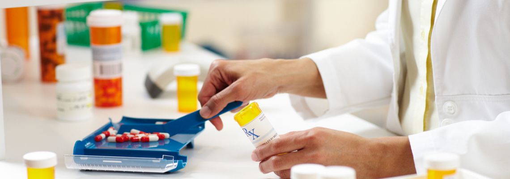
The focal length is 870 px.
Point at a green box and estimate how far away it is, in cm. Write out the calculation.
Location: (146, 24)
Opposite edges: (65, 23), (185, 25)
Apparent size = √((185 - 65)² + (25 - 23)²) = 120 px
True size ≈ 22.4 cm
Depth = focal length × true size / apparent size = 870 × 22.4 / 120 = 162.4 cm
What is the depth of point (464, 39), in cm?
95.7
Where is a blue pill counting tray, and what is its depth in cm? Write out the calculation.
Location: (141, 150)
Opposite edges: (65, 163), (241, 103)
Apparent size = √((241 - 65)² + (163 - 103)²) = 186 px
True size ≈ 20.3 cm
Depth = focal length × true size / apparent size = 870 × 20.3 / 186 = 95.0 cm
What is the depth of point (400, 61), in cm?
107.0
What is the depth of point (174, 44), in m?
1.61
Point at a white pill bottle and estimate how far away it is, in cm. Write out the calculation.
Location: (74, 91)
Opposite edges: (74, 63), (75, 121)
Apparent size = √((75 - 74)² + (121 - 63)²) = 58 px
True size ≈ 7.5 cm
Depth = focal length × true size / apparent size = 870 × 7.5 / 58 = 112.5 cm
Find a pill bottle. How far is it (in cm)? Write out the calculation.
Location: (106, 56)
Opposite edges: (104, 9), (109, 106)
Apparent size = √((109 - 104)² + (106 - 9)²) = 97 px
True size ≈ 13.3 cm
Depth = focal length × true size / apparent size = 870 × 13.3 / 97 = 119.3 cm
